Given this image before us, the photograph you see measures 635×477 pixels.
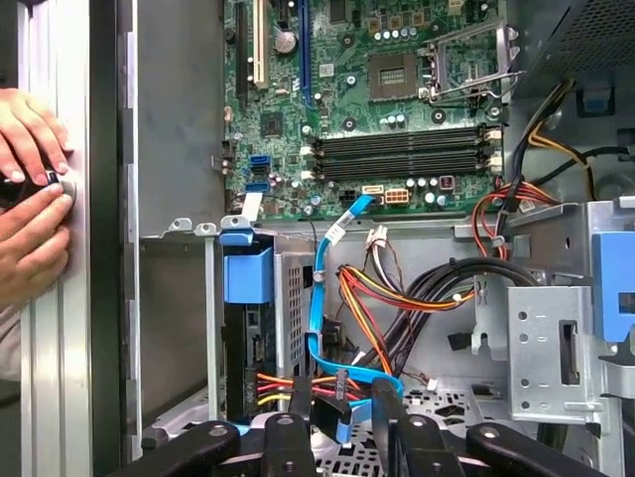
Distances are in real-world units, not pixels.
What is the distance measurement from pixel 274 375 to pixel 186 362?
112 mm

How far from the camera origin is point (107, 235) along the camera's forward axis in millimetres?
217

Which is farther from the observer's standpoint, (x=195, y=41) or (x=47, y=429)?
(x=47, y=429)

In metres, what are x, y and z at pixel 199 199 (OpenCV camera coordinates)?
(-0.100, -0.038, 0.335)

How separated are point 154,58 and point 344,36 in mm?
164

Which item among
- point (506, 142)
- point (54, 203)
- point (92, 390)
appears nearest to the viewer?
point (92, 390)

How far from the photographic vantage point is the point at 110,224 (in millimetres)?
217

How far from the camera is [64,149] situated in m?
0.438

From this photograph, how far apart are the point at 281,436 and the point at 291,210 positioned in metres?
0.265

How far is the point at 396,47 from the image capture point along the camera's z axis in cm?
33.6

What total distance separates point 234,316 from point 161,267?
0.090 metres

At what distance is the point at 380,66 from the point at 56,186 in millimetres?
350

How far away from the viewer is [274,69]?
1.189ft

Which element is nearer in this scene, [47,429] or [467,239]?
[467,239]

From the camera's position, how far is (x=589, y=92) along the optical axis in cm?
30.8

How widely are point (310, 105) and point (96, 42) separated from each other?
6.80 inches

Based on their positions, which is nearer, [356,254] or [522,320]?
[522,320]

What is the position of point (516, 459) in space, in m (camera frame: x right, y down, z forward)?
(0.049, 0.053, 0.095)

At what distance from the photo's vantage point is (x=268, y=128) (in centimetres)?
36.2

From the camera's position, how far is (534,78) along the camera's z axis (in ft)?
0.939

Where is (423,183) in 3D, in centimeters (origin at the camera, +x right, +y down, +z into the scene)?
(8.6, -4.9, 31.9)

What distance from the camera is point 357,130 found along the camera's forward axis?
13.52 inches

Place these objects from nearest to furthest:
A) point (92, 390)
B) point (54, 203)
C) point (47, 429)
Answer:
1. point (92, 390)
2. point (54, 203)
3. point (47, 429)
